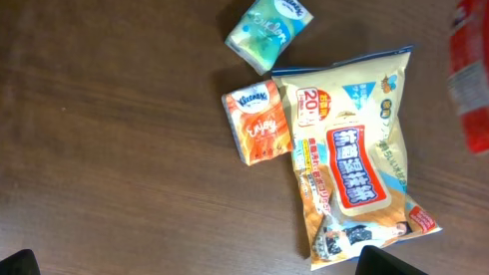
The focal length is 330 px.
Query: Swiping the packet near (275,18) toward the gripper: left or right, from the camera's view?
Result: Left.
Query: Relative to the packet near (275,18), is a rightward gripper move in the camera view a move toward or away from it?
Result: Toward.
